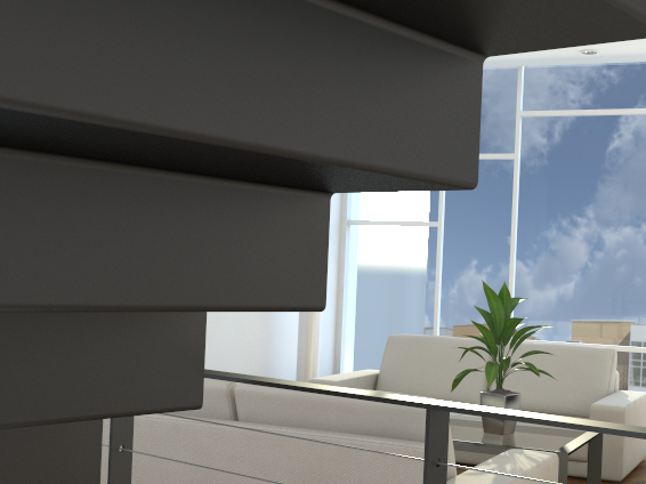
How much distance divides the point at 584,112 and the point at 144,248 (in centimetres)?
612

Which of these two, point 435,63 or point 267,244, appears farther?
point 267,244

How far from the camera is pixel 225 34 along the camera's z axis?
0.94 meters

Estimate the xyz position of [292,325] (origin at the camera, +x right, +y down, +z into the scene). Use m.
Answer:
(-0.21, 0.58, 6.94)

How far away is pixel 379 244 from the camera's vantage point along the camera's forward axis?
24.7 ft

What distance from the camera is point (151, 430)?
2.95 meters

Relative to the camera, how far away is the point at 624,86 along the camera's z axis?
22.4 feet

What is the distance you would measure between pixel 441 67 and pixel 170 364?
2.06 ft

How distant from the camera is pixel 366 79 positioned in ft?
3.59

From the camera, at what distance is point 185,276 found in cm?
123

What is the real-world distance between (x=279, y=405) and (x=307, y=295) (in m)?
1.51

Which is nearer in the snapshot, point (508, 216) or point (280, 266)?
point (280, 266)

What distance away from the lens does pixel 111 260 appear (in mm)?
1146

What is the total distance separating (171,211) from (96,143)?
0.81 feet

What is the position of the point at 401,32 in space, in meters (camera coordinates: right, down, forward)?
(0.09, -0.23, 1.14)

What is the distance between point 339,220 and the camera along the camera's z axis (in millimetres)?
7591

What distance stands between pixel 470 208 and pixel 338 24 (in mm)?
6263

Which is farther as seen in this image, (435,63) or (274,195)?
(274,195)

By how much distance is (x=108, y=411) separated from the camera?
1.44m

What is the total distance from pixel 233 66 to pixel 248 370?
5549 millimetres

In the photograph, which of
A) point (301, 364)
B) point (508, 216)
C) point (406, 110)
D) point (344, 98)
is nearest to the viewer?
point (344, 98)

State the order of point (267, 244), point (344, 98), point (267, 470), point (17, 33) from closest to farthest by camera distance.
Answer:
point (17, 33), point (344, 98), point (267, 244), point (267, 470)

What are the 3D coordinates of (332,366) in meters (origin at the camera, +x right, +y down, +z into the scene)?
(0.07, 0.93, 7.55)
